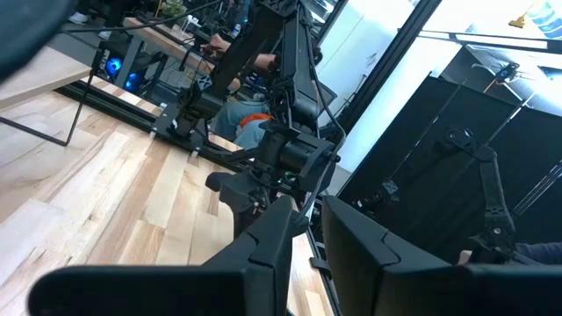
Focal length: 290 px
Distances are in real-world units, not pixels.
* **the spot at pixel (105, 247) ↔ the spot at pixel (333, 225) distance:** 38cm
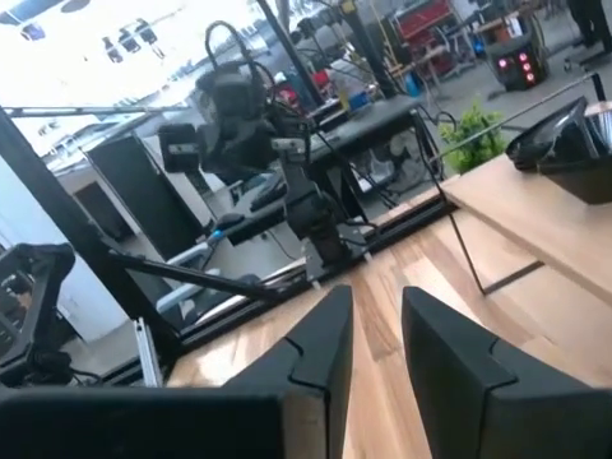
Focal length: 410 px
* **the spot at pixel (371, 313) ↔ the spot at pixel (574, 222) distance:** 35cm
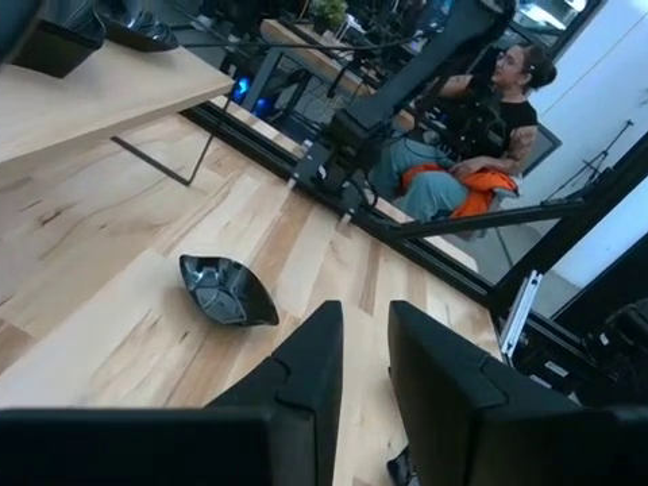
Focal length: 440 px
* **the spot at pixel (203, 178) ↔ the spot at pixel (104, 367) distance:** 33cm
